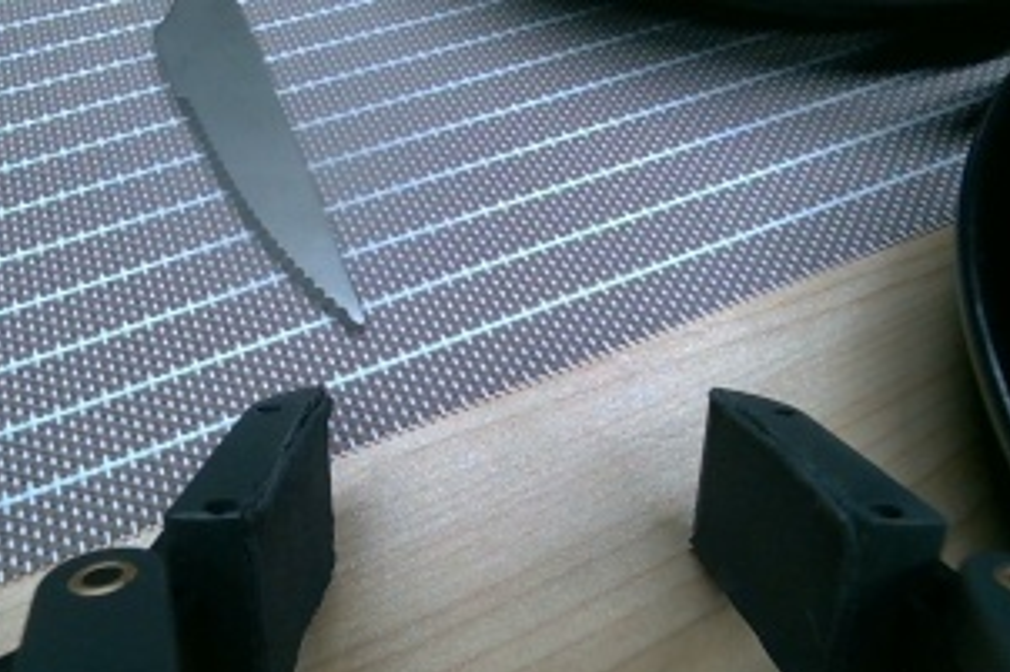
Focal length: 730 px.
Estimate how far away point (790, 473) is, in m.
0.074
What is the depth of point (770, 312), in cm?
12.9
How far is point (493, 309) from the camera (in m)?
0.128
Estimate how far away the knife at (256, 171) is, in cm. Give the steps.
Actual span ≈ 1.7 cm
Endpoints: (224, 186), (300, 151)
Span in pixels = √((300 - 224)² + (186 - 151)²) = 84 px
Distance = focal length × actual span / span in pixels = 730 × 1.7 / 84 = 14.8 cm
